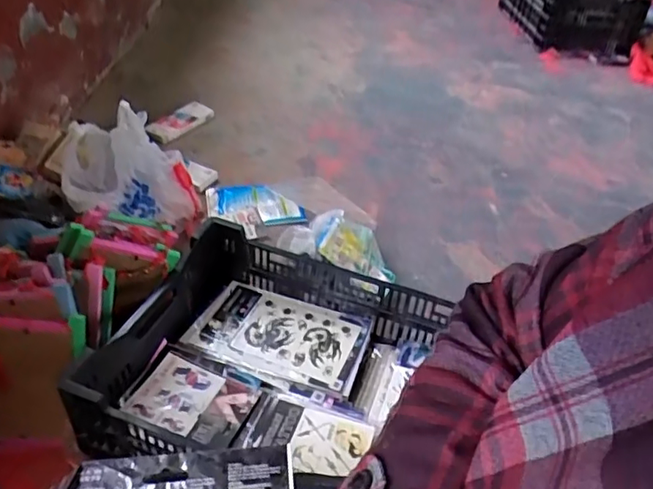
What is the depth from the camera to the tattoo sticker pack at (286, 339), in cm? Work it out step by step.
Opposite edges: (199, 316), (360, 364)
Physical size across the view ~ 29.0 cm
Apparent size = sqrt((360 - 199)**2 + (364 - 316)**2) = 168 px
Focal length ~ 560 px
Depth = focal length * physical size / apparent size = 560 * 29.0 / 168 = 96.7 cm
